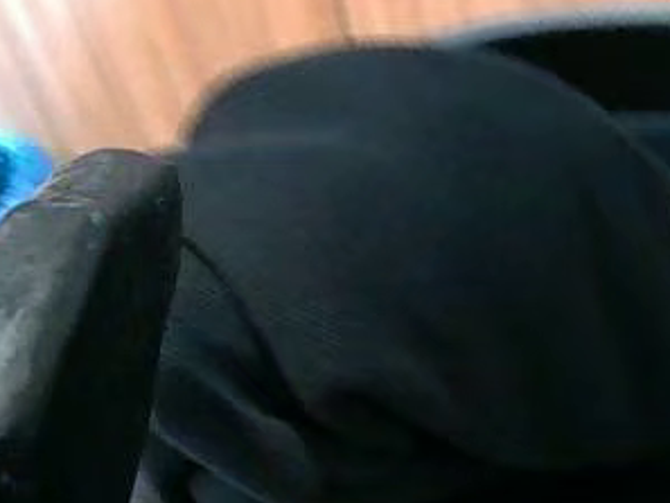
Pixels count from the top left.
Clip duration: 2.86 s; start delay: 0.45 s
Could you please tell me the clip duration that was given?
2.86 s

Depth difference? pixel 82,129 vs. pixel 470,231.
roughly 1.198 m

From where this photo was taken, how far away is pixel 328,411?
roughly 0.148 m

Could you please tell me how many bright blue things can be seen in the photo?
One

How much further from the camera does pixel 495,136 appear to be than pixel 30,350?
roughly 0.113 m

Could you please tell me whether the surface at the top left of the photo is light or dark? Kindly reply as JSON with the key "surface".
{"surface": "light"}

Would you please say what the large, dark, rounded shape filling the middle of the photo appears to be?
A knee in dark trousers

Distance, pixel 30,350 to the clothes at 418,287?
roughly 0.102 m

